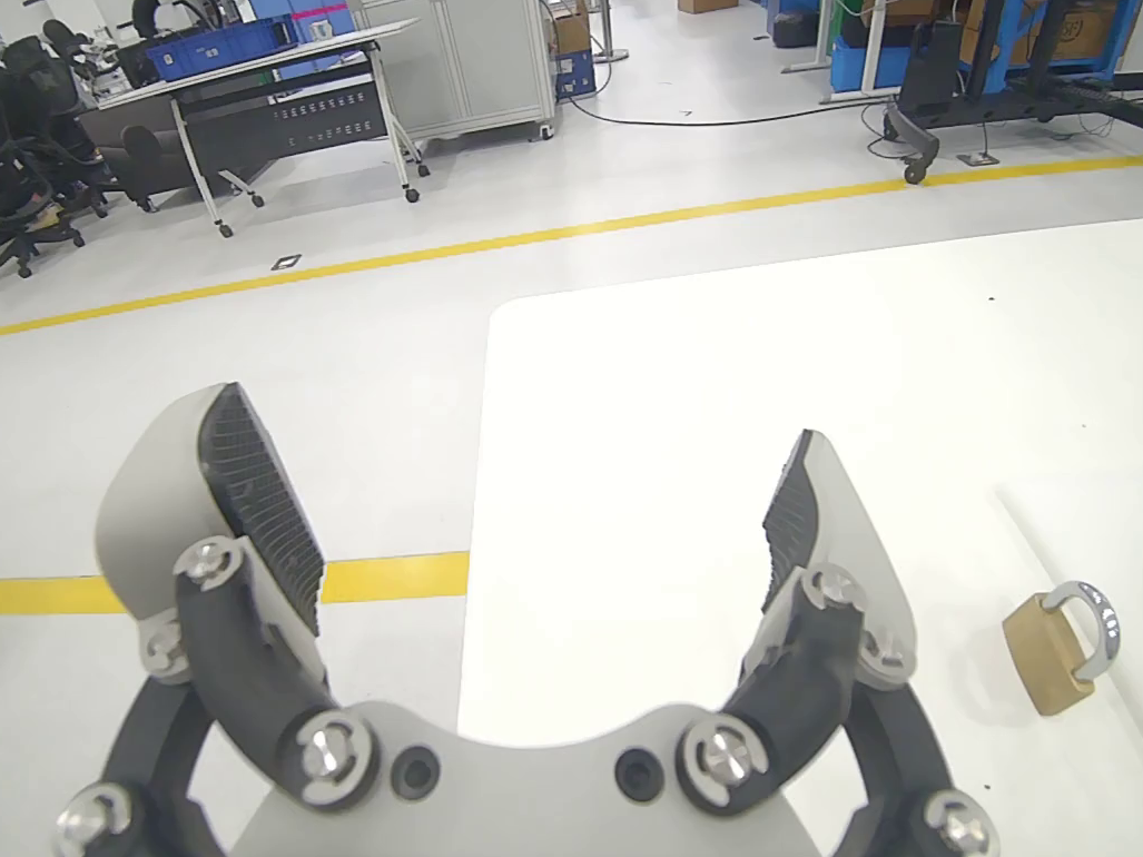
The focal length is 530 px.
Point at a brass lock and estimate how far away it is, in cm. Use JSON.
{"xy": [1043, 656], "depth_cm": 21.9}
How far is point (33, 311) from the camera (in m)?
2.555
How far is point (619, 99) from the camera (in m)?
3.142
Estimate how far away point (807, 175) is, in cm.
209.7
